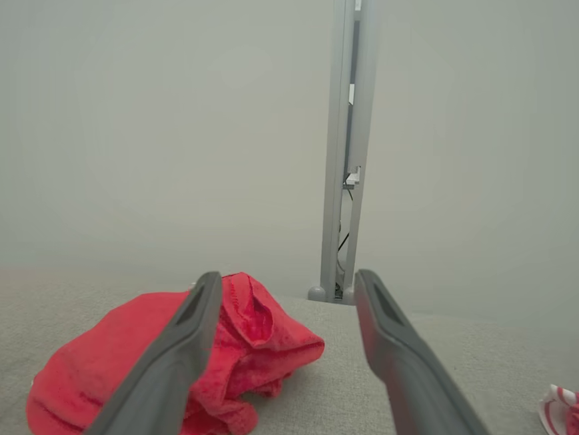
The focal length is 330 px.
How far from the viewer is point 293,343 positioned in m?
0.20

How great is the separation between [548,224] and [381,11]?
0.46 metres

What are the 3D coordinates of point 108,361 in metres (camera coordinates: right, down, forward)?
(-0.113, 0.089, 0.192)

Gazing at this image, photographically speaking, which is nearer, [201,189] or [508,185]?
[508,185]

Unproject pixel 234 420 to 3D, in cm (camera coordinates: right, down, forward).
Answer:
(-3.6, 13.3, 20.2)

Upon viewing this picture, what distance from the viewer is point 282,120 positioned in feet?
2.04

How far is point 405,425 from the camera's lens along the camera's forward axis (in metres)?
0.06

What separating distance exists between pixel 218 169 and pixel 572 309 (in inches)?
28.70

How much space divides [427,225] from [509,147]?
0.591 feet

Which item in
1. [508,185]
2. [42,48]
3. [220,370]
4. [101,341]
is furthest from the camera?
[42,48]

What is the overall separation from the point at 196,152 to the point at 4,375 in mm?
488

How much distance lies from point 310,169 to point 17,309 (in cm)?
49.2

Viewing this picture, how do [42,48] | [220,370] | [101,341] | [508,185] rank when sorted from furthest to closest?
[42,48]
[508,185]
[101,341]
[220,370]

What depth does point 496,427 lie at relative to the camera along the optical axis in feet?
0.73

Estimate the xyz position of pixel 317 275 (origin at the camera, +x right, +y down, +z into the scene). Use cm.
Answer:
(6.0, 12.5, 69.4)

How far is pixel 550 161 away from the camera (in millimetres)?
551

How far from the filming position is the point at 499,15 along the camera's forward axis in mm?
522

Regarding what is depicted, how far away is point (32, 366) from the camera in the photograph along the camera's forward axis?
26.7cm

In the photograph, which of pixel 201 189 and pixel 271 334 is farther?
pixel 201 189

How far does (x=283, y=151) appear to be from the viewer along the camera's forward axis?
0.64m

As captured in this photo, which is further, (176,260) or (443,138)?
(176,260)

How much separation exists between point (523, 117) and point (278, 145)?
0.41 m

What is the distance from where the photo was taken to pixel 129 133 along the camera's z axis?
67.5 centimetres
